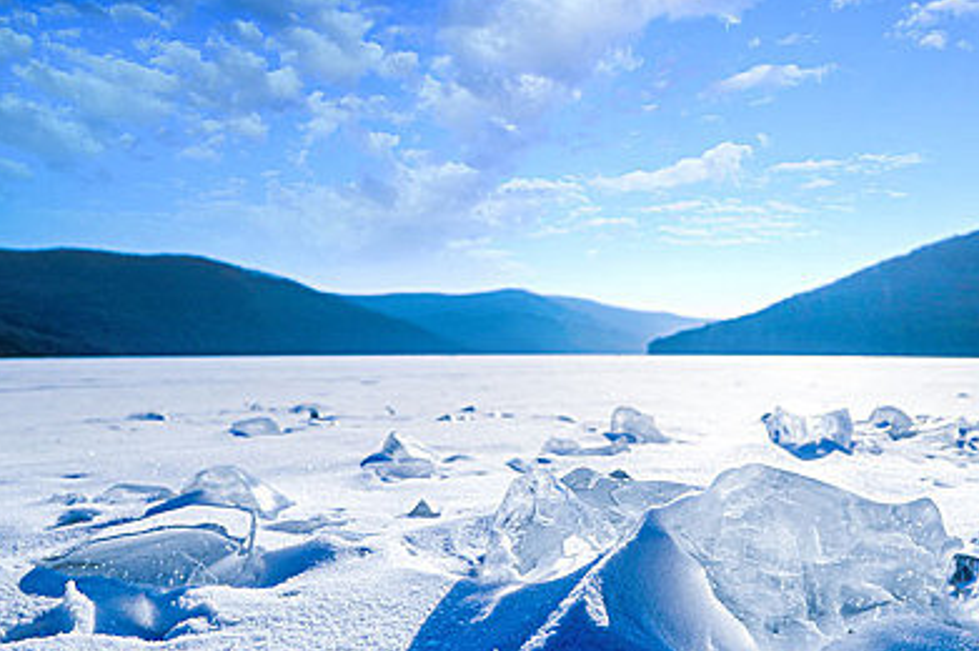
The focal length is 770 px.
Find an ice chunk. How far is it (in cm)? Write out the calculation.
Pixel: (774, 569)
Edges: (604, 587), (957, 544)
Size in pixels = sqrt((957 - 604)^2 + (587 - 544)^2) = 356 px
Actual size ≈ 40.0 cm
Depth = focal length * actual size / size in pixels = 770 * 40.0 / 356 = 86.5 cm
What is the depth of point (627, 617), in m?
0.74
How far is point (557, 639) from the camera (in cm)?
71.7
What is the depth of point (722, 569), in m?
0.85
